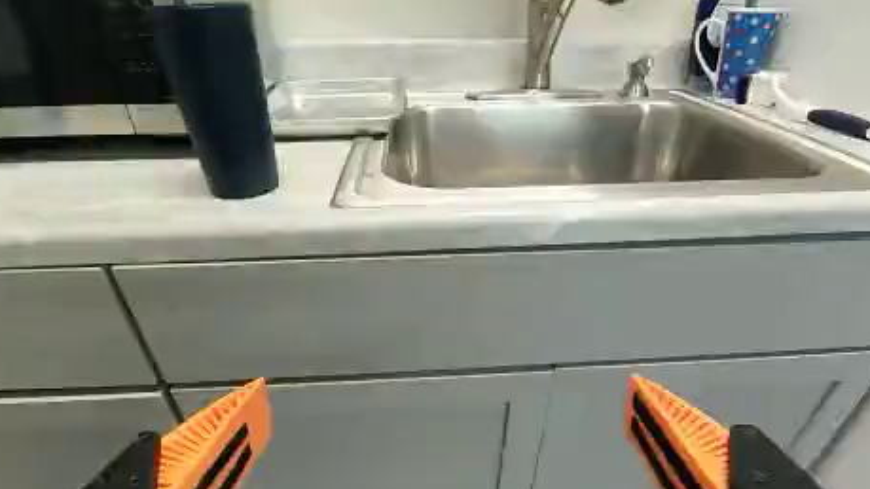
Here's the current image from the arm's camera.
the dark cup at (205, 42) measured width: 7.5 cm.
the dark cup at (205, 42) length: 16.6 cm.
